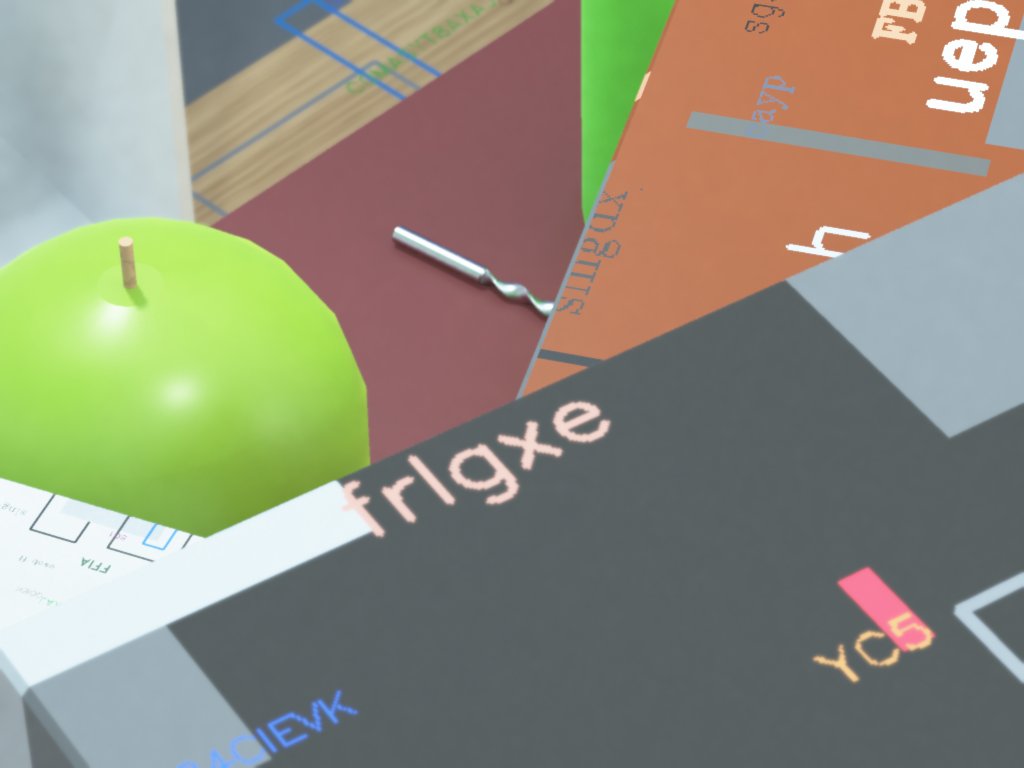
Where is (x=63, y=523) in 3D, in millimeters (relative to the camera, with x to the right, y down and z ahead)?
(-76, 23, 696)

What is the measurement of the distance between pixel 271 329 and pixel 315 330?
1.2 centimetres

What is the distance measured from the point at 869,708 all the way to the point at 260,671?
5.1cm

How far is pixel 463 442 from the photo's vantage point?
365mm

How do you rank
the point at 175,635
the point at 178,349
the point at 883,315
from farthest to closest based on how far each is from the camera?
the point at 178,349
the point at 883,315
the point at 175,635

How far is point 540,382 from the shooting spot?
1.692ft

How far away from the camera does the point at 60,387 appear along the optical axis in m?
0.726

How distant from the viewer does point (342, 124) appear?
79.70 inches

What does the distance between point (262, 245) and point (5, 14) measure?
110.4 cm

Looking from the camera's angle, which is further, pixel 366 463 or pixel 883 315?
pixel 366 463

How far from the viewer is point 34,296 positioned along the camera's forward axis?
739mm

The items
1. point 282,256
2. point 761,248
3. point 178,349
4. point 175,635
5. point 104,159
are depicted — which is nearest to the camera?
point 175,635

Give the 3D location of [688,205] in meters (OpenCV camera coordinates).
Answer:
(0.023, -0.023, 0.540)

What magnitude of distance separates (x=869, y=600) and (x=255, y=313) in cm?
39.7

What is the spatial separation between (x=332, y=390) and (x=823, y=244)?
223 mm

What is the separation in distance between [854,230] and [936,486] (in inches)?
7.02

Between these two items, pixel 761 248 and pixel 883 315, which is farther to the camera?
pixel 761 248

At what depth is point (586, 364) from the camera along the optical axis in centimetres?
51.8

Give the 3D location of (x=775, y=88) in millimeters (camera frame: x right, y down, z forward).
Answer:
(36, -40, 557)

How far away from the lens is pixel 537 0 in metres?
2.094

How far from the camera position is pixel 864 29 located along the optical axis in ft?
1.858

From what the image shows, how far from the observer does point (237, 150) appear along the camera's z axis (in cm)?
201.1
